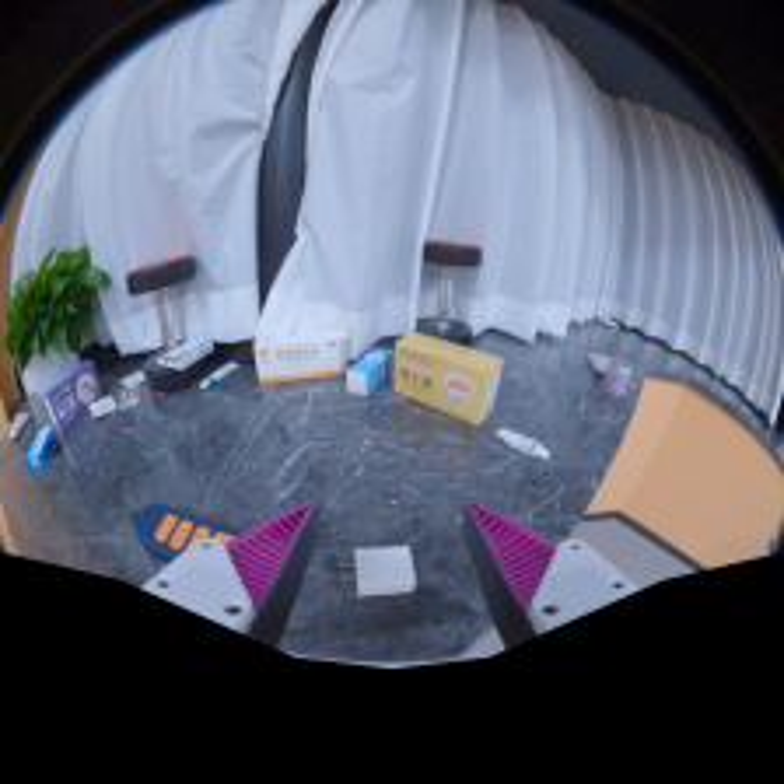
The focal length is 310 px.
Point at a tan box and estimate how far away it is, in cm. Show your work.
Location: (460, 383)
Edge pixels: (398, 362), (495, 394)
Apparent span = sqrt((495 - 398)^2 + (394 - 362)^2) = 102 px
True span: about 17.0 cm
Distance = focal length * true span / apparent span = 310 * 17.0 / 102 = 51.7 cm
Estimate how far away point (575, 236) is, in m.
0.737
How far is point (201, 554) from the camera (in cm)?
8.3
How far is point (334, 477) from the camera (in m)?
0.372
